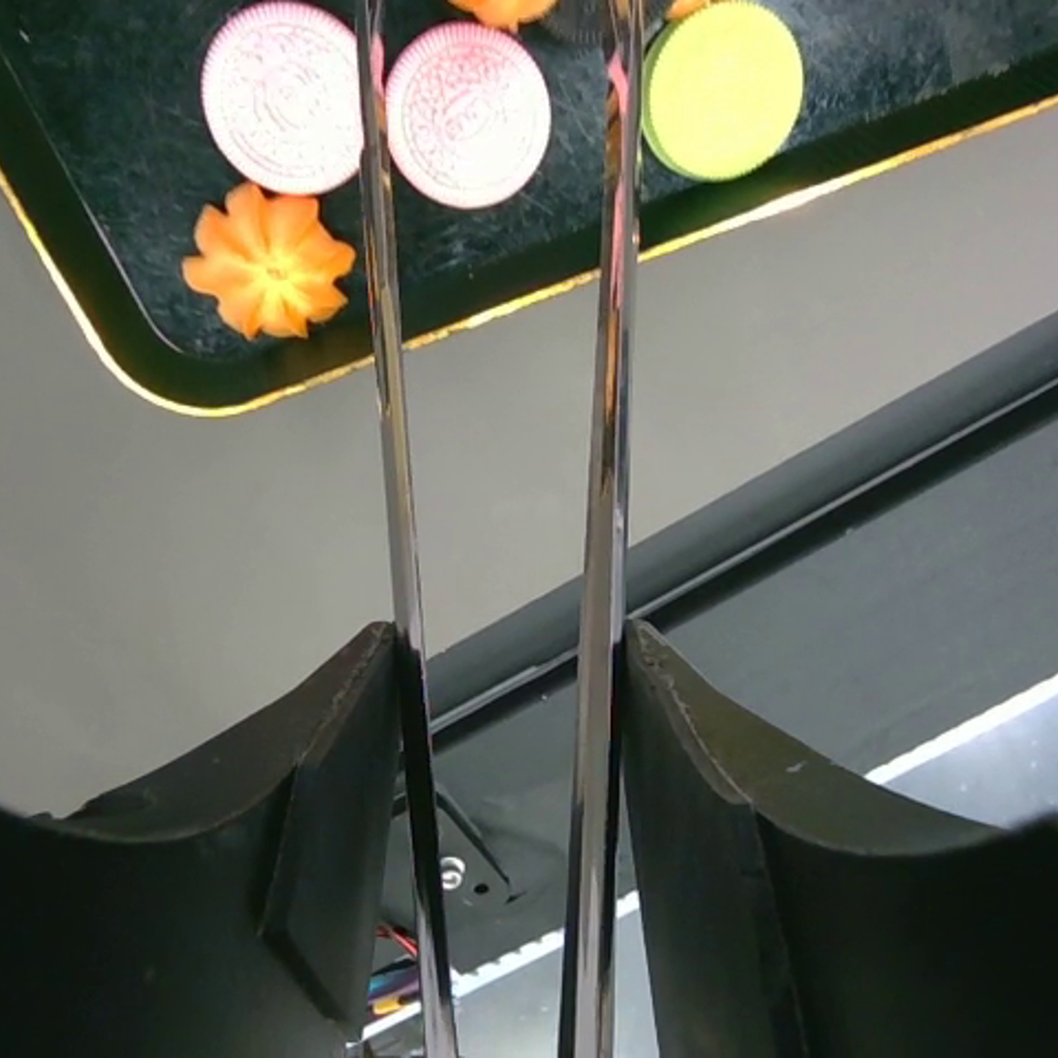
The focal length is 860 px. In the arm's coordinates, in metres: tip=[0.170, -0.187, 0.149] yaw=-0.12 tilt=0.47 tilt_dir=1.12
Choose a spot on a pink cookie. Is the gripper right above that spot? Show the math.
Pink cookie: pixel (470, 100)
Going straight down, the gripper lands at: (441, 411)
Error right in the image ≈ 0.010 m
Error up in the image ≈ 0.089 m
Image right, in the arm's axes = (cos(yaw), sin(yaw)) = (cos(-0.12), sin(-0.12)) = (0.993, -0.120)
Image up, in the arm's axes = (-sin(yaw), cos(yaw)) = (0.120, 0.993)
Move = error right · image right + error up · image up = 0.010 · (0.993, -0.120) + 0.089 · (0.120, 0.993) = (0.021, 0.087) m
New position = tip + move = (0.170, -0.187) + (0.021, 0.087) = (0.191, -0.100) m
Length of the move = √(0.021² + 0.087²) = 0.089 m
Lined up (within 0.02 m)? 0.089 ≥ 0.02, so no
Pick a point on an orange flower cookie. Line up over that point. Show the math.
Orange flower cookie: pixel (274, 263)
Going straight down, the gripper lands at: (441, 411)
Error right in the image ≈ -0.045 m
Error up in the image ≈ 0.049 m
Image right, in the arm's axes = (cos(yaw), sin(yaw)) = (cos(-0.12), sin(-0.12)) = (0.993, -0.120)
Image up, in the arm's axes = (-sin(yaw), cos(yaw)) = (0.120, 0.993)
Move = error right · image right + error up · image up = -0.045 · (0.993, -0.120) + 0.049 · (0.120, 0.993) = (-0.039, 0.054) m
New position = tip + move = (0.170, -0.187) + (-0.039, 0.054) = (0.131, -0.133) m
Length of the move = √((-0.039)² + 0.054²) = 0.067 m
Already lined up (within 0.02 m)? 0.067 ≥ 0.02, so no
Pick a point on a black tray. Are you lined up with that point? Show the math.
Black tray: pixel (78, 100)
Going straight down, the gripper lands at: (441, 411)
Error right in the image ≈ -0.091 m
Error up in the image ≈ 0.091 m
Image right, in the arm's axes = (cos(yaw), sin(yaw)) = (cos(-0.12), sin(-0.12)) = (0.993, -0.120)
Image up, in the arm's axes = (-sin(yaw), cos(yaw)) = (0.120, 0.993)
Move = error right · image right + error up · image up = -0.091 · (0.993, -0.120) + 0.091 · (0.120, 0.993) = (-0.079, 0.101) m
New position = tip + move = (0.170, -0.187) + (-0.079, 0.101) = (0.091, -0.086) m
Length of the move = √((-0.079)² + 0.101²) = 0.128 m
Lined up (within 0.02 m)? 0.128 ≥ 0.02, so no
